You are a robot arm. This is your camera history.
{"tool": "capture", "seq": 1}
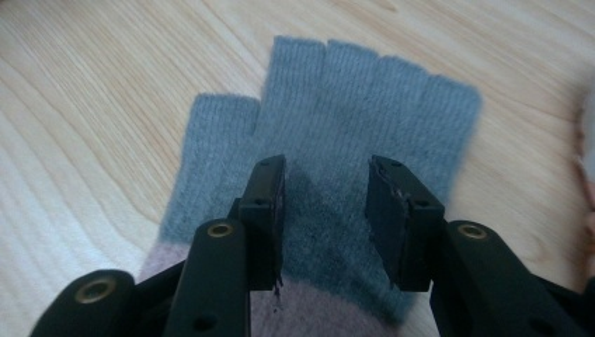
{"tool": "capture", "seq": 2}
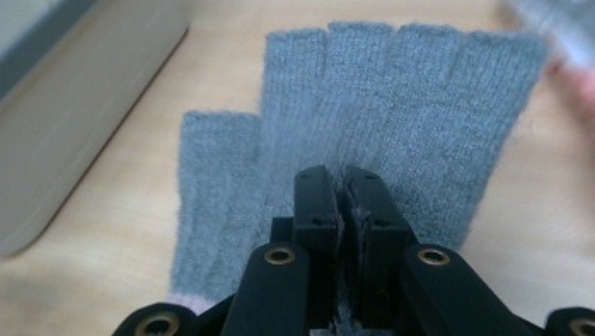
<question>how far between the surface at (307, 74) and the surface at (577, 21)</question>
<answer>16.5 centimetres</answer>
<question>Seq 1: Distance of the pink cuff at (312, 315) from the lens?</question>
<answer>8.2 centimetres</answer>
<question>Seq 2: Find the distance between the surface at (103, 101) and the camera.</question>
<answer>26.0 centimetres</answer>
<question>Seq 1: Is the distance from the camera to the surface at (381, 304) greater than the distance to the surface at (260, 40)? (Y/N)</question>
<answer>N</answer>
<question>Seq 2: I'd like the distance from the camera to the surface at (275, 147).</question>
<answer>13.3 centimetres</answer>
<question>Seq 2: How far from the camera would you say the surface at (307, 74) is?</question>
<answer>13.3 centimetres</answer>
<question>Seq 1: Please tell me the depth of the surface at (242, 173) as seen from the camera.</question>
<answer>10.2 centimetres</answer>
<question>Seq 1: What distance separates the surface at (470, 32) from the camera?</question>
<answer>15.2 centimetres</answer>
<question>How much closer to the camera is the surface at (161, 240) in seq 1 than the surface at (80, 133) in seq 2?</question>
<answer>14.2 centimetres</answer>
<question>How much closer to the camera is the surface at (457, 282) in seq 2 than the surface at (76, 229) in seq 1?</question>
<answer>5.4 centimetres</answer>
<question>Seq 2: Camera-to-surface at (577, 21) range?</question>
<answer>19.8 centimetres</answer>
